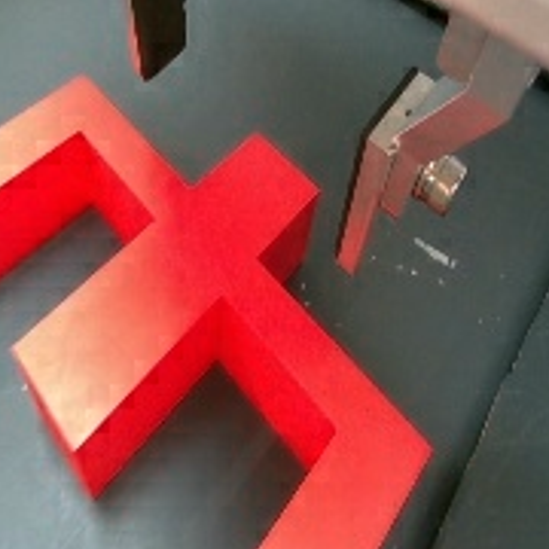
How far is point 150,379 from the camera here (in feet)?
0.428

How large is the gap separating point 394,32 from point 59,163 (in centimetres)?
19.6

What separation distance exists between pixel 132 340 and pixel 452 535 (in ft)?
0.319

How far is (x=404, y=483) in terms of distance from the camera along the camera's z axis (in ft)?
0.410

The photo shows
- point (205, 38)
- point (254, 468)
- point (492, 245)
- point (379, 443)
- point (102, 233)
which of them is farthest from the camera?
point (205, 38)

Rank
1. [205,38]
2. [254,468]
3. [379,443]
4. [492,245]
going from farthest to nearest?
1. [205,38]
2. [492,245]
3. [254,468]
4. [379,443]

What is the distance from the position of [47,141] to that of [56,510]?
92 millimetres

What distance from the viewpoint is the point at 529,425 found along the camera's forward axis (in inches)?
6.00

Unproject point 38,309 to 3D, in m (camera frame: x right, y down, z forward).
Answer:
(-0.085, 0.010, 0.163)

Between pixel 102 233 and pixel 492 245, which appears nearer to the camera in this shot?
pixel 102 233

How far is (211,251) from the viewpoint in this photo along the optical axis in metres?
0.148

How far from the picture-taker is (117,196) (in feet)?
0.542

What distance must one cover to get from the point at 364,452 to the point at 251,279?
48mm

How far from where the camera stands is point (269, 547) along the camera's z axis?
0.113 metres

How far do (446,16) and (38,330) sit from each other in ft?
0.841

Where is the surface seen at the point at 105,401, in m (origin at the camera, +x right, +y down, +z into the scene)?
(-0.044, 0.025, 0.122)

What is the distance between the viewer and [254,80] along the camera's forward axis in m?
0.236

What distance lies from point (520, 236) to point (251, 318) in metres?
0.134

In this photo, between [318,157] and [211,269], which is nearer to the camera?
[211,269]

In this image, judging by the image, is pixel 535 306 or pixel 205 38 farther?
pixel 205 38

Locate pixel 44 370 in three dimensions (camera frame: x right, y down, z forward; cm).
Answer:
(-6.2, 1.9, 12.2)

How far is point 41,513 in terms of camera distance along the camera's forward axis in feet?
0.442

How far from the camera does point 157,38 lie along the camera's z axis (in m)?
0.160
